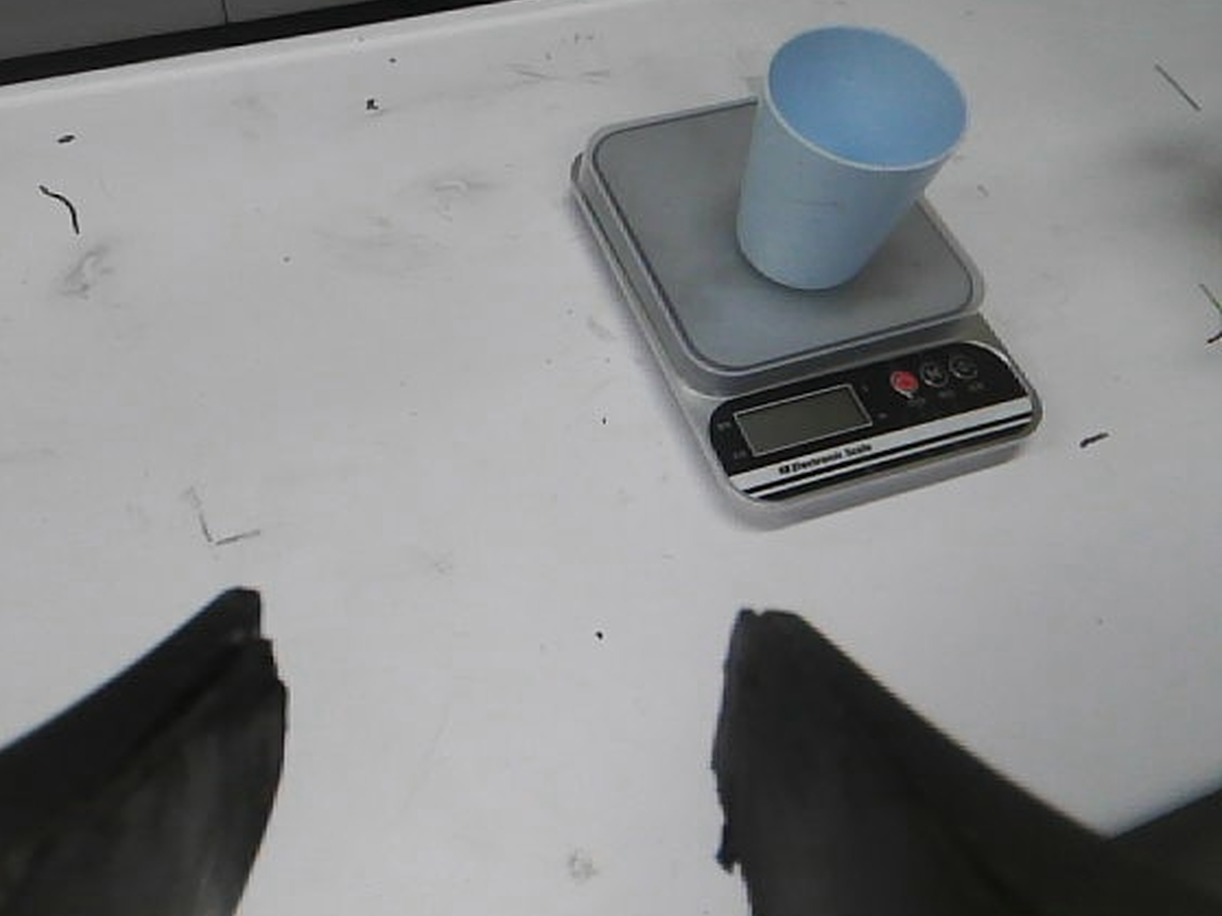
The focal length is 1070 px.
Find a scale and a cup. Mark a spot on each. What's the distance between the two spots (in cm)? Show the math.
Scale: at (860, 390), depth ≈ 44.5 cm
Cup: at (860, 114), depth ≈ 43.4 cm
Gap across the image ≈ 11.1 cm
Depth gap = 44.5 − 43.4 = 1.1 cm
Total distance = √(gap across the image² + depth gap²) = √(11.1² + 1.1²) = 11.2 cm
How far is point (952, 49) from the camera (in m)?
0.61
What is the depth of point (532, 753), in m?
0.38
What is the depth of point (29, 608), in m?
0.39
